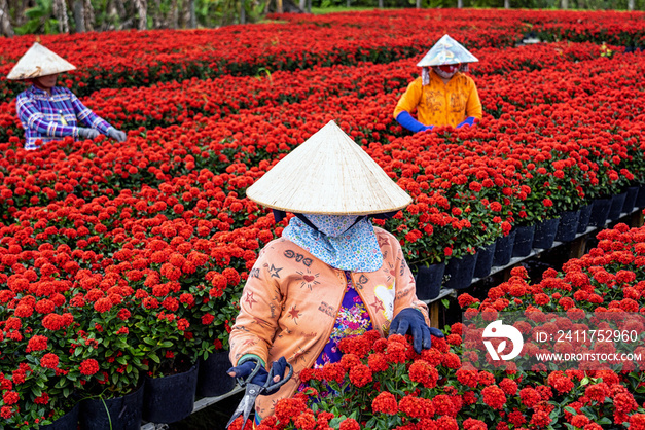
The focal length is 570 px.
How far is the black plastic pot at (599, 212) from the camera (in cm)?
510.9
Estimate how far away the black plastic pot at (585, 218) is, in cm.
497.7
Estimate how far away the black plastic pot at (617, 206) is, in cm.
527.0
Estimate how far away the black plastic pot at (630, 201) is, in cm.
539.1
